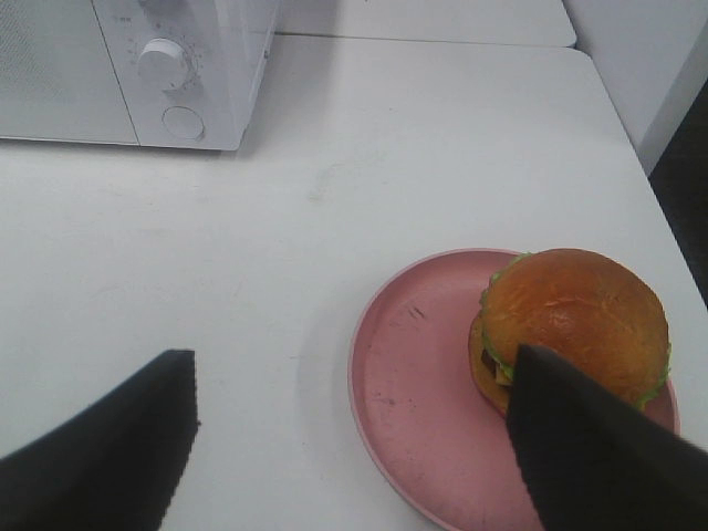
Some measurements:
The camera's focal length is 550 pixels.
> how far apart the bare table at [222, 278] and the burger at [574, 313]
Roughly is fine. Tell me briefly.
10 inches
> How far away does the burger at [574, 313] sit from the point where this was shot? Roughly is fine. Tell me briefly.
Estimated at 11 inches.
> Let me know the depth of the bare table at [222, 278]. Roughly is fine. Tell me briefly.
17 inches.
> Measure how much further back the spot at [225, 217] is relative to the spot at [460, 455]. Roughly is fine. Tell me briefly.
Around 6 inches deeper.
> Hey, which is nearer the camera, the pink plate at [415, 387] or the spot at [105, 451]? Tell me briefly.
The spot at [105, 451] is the nearer one.
